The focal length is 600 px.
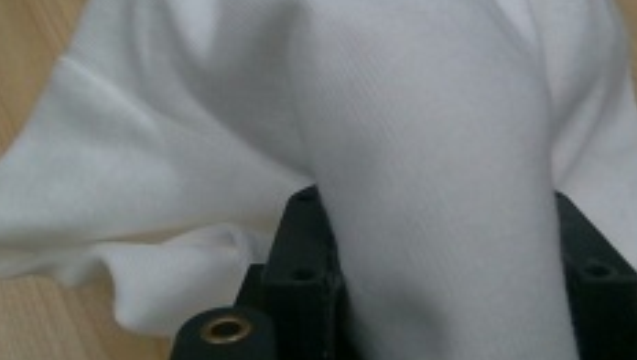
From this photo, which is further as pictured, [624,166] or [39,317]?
[39,317]

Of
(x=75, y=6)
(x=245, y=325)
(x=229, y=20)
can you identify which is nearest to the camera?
(x=245, y=325)

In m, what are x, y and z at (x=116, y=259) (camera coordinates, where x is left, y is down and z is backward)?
(0.036, 0.014, -0.111)

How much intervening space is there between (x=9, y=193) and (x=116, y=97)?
2.5 centimetres

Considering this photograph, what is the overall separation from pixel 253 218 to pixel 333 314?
39 millimetres

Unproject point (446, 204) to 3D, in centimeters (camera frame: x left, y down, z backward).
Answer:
(-1.5, 0.3, -7.0)

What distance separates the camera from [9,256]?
118mm

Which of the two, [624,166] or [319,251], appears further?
[624,166]

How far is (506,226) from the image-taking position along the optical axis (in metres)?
0.07

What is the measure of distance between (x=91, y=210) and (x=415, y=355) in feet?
0.22

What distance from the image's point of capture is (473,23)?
3.20 inches

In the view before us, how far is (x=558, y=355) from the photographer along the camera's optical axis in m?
0.07

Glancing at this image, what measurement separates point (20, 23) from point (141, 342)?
13.6cm

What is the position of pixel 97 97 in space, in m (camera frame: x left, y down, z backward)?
(0.039, -0.015, -0.111)

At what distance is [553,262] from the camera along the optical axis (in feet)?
0.23

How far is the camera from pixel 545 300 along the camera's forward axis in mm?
67

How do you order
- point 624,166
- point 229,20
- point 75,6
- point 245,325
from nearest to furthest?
point 245,325 → point 229,20 → point 624,166 → point 75,6

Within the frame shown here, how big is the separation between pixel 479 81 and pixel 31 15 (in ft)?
0.69

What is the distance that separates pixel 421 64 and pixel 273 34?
2.4 cm

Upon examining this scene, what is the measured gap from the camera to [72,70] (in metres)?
0.11

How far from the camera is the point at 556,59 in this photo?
0.10 meters

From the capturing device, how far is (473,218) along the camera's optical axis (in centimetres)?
6.9

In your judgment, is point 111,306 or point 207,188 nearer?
point 207,188
